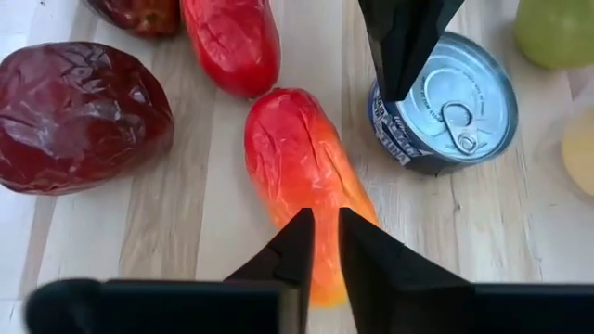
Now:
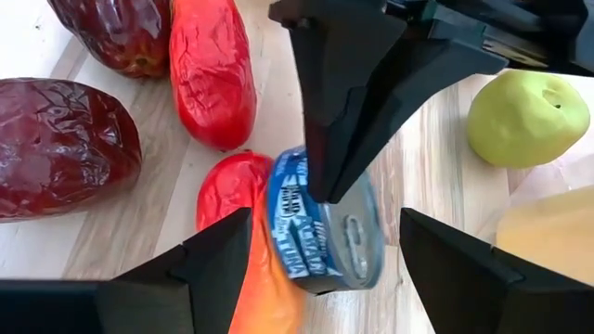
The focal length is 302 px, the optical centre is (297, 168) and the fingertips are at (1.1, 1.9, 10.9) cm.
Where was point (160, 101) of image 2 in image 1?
[178, 60]
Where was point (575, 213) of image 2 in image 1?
out of view
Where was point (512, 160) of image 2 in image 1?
[576, 56]
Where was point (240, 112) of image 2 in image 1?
[266, 51]
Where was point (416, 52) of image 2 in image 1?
out of view
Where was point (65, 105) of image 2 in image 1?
[87, 65]
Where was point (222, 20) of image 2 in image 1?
out of view
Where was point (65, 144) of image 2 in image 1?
[96, 104]
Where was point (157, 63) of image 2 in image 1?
[168, 16]
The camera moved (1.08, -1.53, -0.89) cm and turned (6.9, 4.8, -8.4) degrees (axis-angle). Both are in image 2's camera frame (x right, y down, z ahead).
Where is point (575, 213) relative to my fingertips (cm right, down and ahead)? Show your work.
In image 1: out of view, so can't triangulate
Depth ≈ 17.4 cm
Right of the camera ≈ 16.3 cm
Down from the camera ≈ 2.7 cm
From the fingertips = (right, down, depth) - fingertips = (16.3, 2.7, 17.4) - (1.1, 1.9, 10.9) = (15.2, 0.8, 6.5) cm
Between the fingers? no
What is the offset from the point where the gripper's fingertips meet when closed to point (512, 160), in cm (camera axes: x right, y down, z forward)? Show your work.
In image 1: (576, 56)
Lens distortion: small
Without the rotation = (576, 56) rotated by (-6.9, -4.8, 8.4) degrees = (535, 137)
Shift in x = 535 - 512 = 23 px
Pixels from centre = 535 - 297 = 238 px
Depth = (focal length · move right - pixels from centre · move ahead) / shift = (302 · 1.08 - 238 · (-0.89)) / 23 = (326.16 - (-211.82)) / 23 = 537.98 / 23 = 23.4 cm
Right of the camera ≈ 16.9 cm
Down from the camera ≈ -0.6 cm
From the fingertips = (right, down, depth) - fingertips = (16.9, -0.6, 23.4) - (1.1, 1.9, 10.9) = (15.8, -2.5, 12.5) cm
Between the fingers? no
